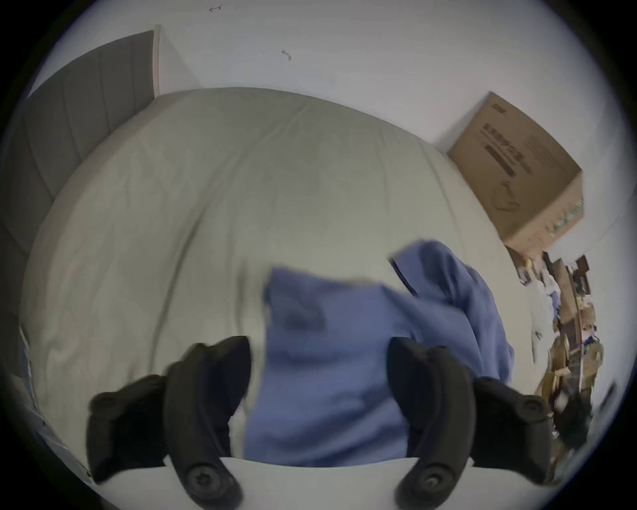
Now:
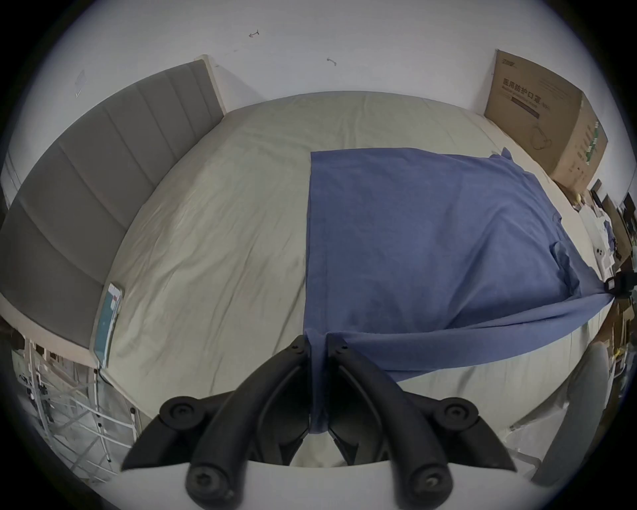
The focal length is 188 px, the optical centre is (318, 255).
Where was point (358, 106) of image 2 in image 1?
[284, 119]
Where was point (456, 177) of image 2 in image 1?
[350, 286]
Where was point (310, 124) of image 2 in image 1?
[200, 143]
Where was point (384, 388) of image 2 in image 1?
on the gripper
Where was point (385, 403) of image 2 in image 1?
on the gripper
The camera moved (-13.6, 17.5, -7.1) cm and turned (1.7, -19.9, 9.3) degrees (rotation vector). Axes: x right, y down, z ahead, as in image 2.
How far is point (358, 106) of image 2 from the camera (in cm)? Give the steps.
Same point in image 1: (284, 119)
Lens distortion: too large to triangulate
Estimated depth ≈ 51.3 cm
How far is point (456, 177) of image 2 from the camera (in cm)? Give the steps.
Same point in image 1: (350, 286)
Lens distortion: too large to triangulate
Estimated depth ≈ 26.6 cm
